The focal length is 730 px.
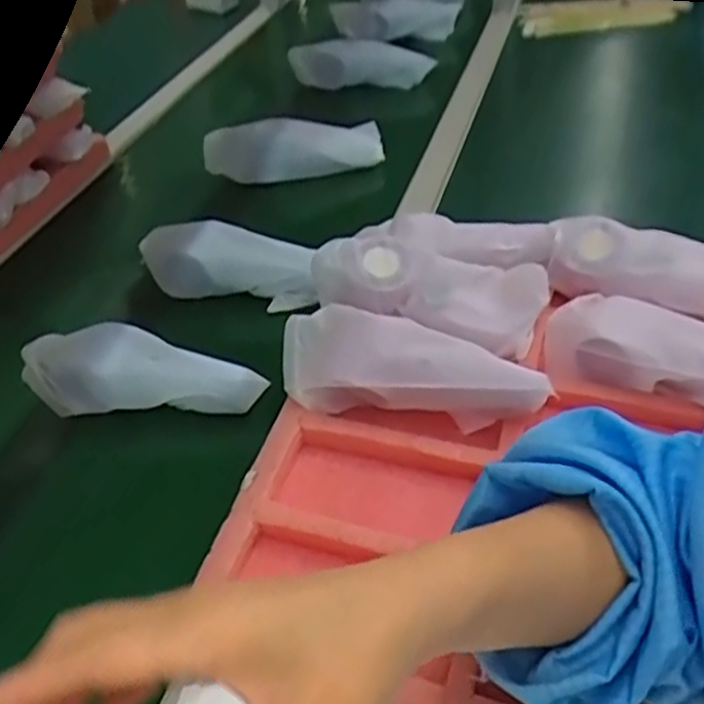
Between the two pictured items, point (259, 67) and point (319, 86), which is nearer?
point (319, 86)

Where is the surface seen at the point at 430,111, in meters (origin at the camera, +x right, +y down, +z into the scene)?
(0.112, -0.344, 1.049)

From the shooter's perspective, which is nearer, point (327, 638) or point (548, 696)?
point (327, 638)

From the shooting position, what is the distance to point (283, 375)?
0.559 metres

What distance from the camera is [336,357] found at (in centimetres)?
53.3

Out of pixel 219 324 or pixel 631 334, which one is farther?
pixel 219 324

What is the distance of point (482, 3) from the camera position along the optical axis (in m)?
1.375

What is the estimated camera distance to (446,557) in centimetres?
28.8

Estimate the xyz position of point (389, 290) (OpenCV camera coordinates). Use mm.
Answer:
(30, -48, 581)

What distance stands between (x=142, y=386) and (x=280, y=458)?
0.141m

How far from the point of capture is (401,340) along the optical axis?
0.524 m

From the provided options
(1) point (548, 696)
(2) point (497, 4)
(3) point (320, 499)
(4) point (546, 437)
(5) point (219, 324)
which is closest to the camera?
(1) point (548, 696)

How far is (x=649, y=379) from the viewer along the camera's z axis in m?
0.518

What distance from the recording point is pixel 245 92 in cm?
163.7

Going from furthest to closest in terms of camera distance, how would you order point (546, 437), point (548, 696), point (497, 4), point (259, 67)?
point (259, 67)
point (497, 4)
point (546, 437)
point (548, 696)

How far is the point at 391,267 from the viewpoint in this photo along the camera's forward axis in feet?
1.926

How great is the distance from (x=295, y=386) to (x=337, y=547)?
13.0 centimetres

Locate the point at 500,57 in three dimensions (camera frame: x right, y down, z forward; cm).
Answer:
(24.7, -49.0, 122.0)

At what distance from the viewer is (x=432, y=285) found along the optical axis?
585mm

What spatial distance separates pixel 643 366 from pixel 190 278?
1.366ft

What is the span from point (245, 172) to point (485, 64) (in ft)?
1.686

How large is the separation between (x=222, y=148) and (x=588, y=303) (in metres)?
0.489

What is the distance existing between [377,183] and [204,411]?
0.439 m
